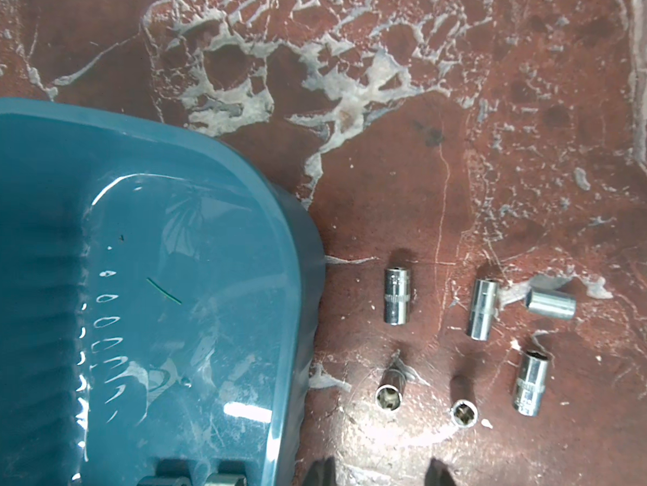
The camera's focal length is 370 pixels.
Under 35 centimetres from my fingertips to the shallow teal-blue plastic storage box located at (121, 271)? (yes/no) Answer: Yes.
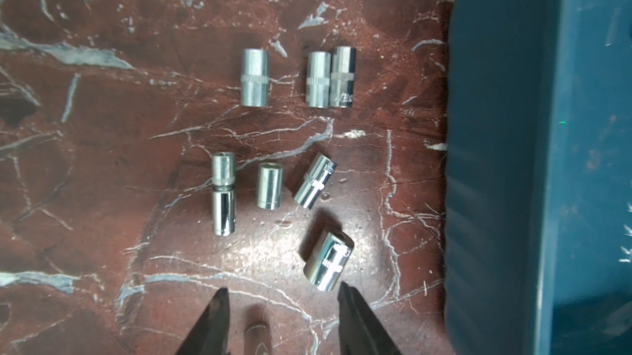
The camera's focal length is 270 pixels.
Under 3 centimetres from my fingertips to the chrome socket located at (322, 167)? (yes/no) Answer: No.
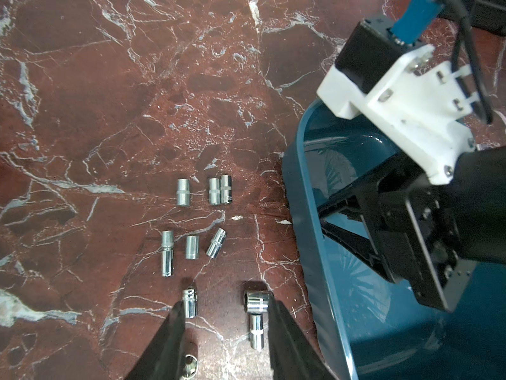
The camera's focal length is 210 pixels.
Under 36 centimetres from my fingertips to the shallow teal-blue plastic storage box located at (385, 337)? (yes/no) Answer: Yes.
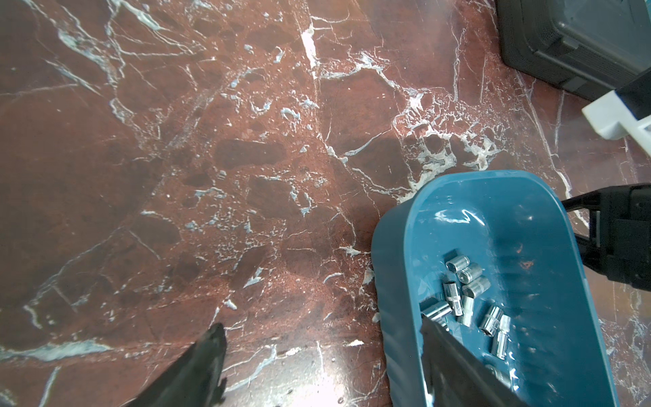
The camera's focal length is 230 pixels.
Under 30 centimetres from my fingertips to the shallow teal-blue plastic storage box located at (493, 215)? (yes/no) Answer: Yes.
